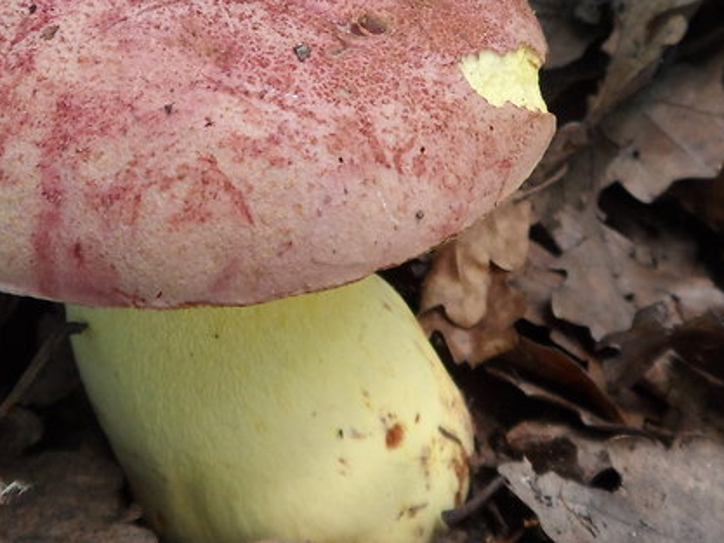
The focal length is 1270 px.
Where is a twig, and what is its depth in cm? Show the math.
Position in the image: (474, 503)
Edge pixels: (445, 523), (504, 481)
Size in pixels = √((504 − 445)² + (523 − 481)²) = 72 px
Real size ≈ 1.2 cm
Depth = focal length × real size / size in pixels = 1270 × 1.2 / 72 = 21.2 cm
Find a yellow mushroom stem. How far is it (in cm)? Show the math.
Position in the image: (283, 422)
Edge pixels: (82, 377), (464, 460)
Size in pixels = √((464 − 82)² + (460 − 377)²) = 391 px
Real size ≈ 6.3 cm
Depth = focal length × real size / size in pixels = 1270 × 6.3 / 391 = 20.5 cm
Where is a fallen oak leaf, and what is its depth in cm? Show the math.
Position in the image: (478, 285)
Edge pixels: (455, 359), (506, 203)
Size in pixels = √((506 − 455)² + (359 − 203)²) = 164 px
Real size ≈ 3.2 cm
Depth = focal length × real size / size in pixels = 1270 × 3.2 / 164 = 24.8 cm
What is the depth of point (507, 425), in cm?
23.8
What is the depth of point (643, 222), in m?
0.272
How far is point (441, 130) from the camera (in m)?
0.168
